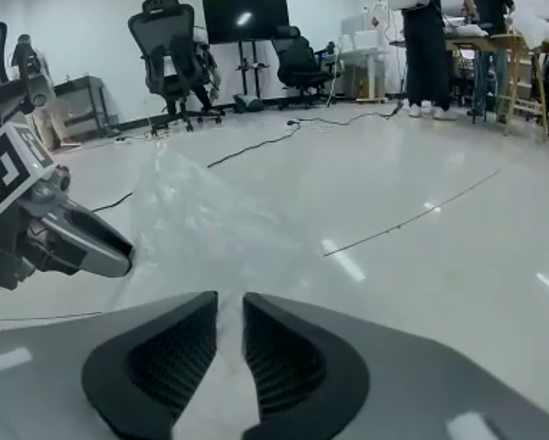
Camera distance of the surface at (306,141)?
It's about 3.3 ft away.
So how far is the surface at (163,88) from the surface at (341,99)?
About 10.0 ft, straight-line.
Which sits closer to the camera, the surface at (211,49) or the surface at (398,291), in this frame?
That's the surface at (398,291).
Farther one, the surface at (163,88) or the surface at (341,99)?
Looks like the surface at (341,99).
